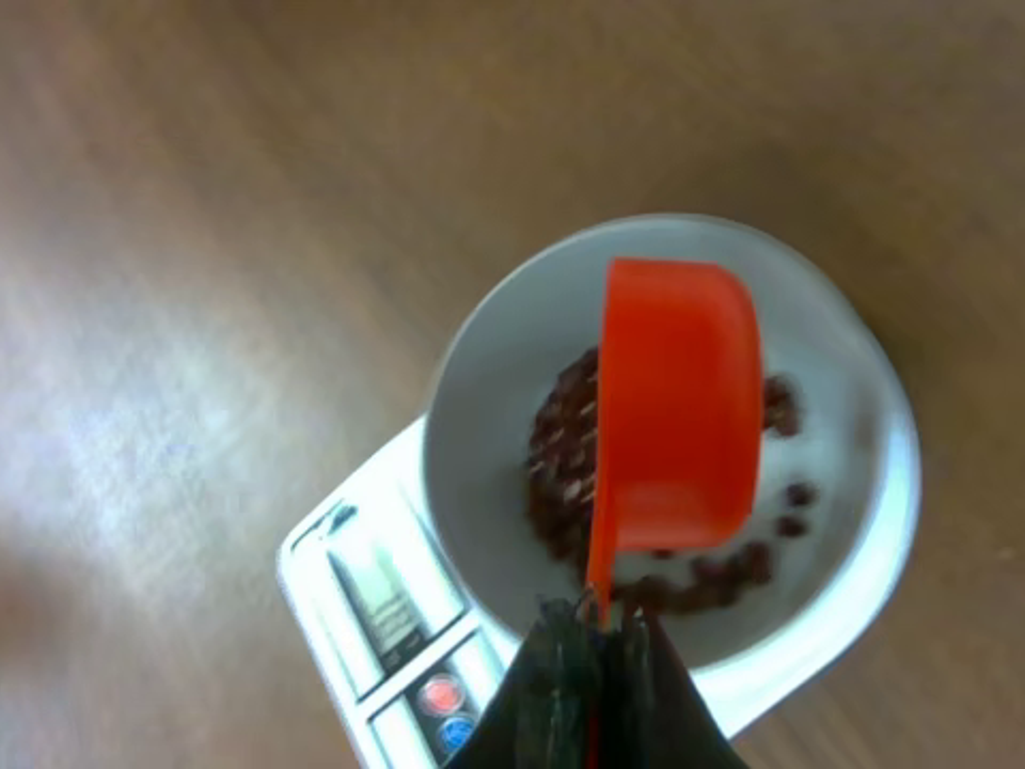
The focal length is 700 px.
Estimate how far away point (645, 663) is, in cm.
7.3
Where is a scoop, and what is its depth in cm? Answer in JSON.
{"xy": [680, 394], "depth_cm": 11.3}
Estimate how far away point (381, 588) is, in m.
0.256
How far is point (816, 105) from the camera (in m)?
0.296
